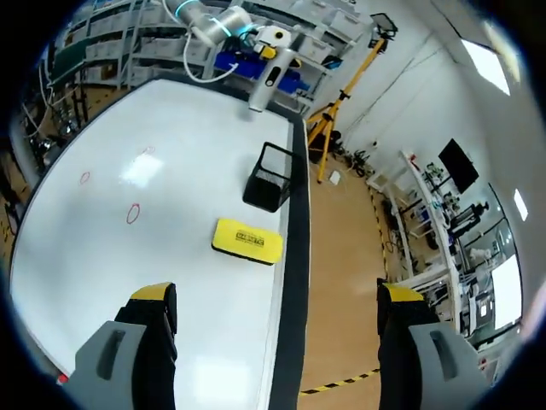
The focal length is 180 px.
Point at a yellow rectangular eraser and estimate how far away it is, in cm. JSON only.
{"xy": [237, 239], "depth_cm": 26.3}
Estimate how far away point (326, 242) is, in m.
1.450
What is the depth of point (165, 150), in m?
0.314
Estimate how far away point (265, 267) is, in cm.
28.5
